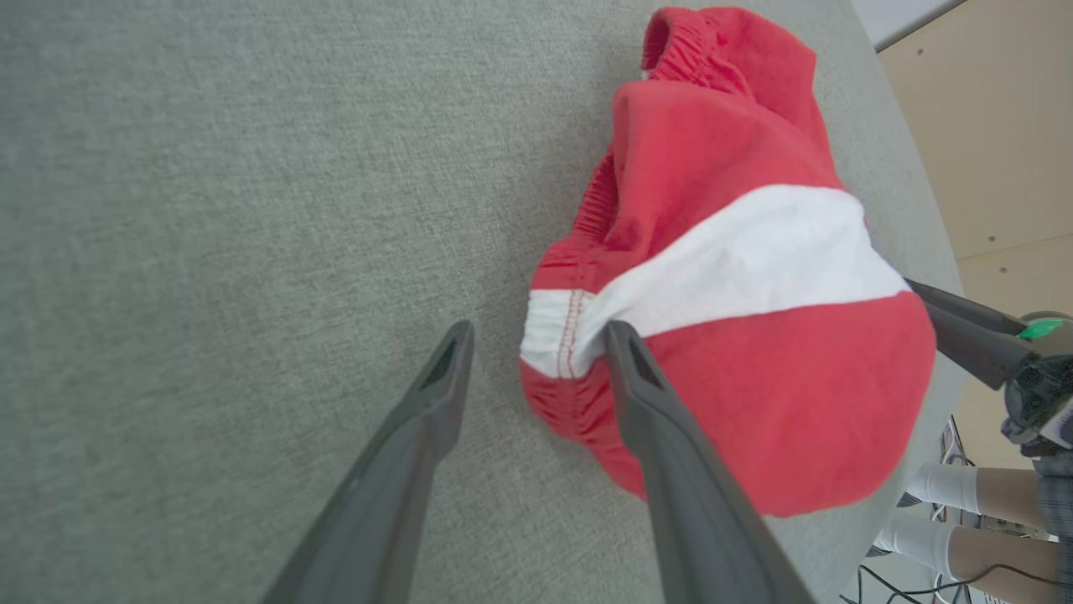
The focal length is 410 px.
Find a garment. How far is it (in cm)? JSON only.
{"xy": [717, 252], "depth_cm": 11.0}
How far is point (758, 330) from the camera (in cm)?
11.0
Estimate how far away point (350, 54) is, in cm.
12.0
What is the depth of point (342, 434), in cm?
9.6
